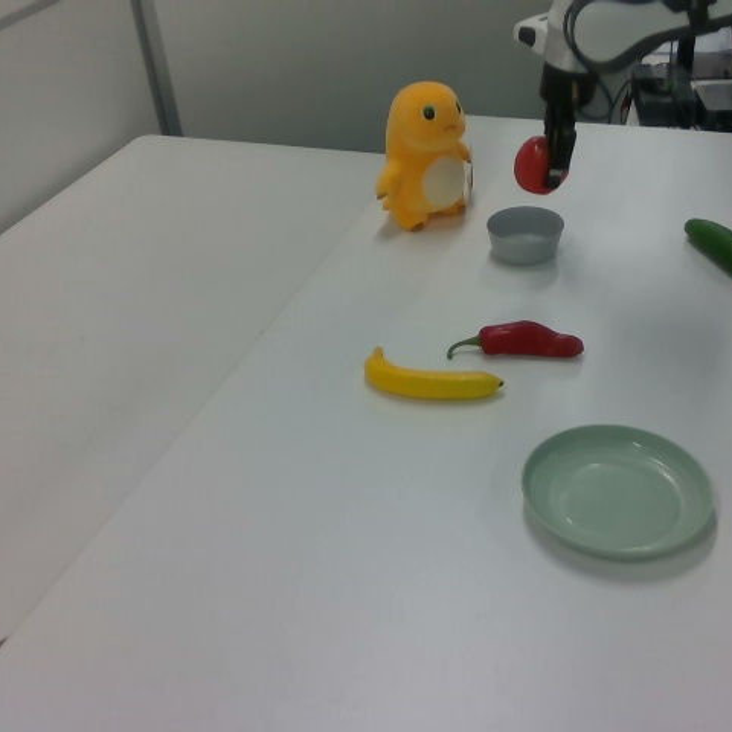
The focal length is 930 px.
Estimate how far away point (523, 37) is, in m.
1.250
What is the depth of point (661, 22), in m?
1.017
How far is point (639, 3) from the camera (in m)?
1.022
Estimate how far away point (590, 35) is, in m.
1.061
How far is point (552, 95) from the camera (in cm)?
125.0
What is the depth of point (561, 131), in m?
1.247
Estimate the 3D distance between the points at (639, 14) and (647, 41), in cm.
3.1
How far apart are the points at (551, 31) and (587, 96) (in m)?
0.104
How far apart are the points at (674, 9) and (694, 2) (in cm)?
2.2
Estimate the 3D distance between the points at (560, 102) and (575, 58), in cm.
6.8
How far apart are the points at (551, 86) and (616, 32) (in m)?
0.204
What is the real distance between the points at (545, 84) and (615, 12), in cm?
22.3
